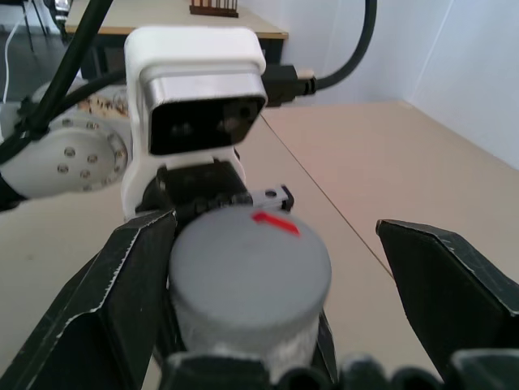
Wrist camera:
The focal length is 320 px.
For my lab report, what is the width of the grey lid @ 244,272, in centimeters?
That'd be about 4.4 centimeters.
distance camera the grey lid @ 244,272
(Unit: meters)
0.085 meters or so.
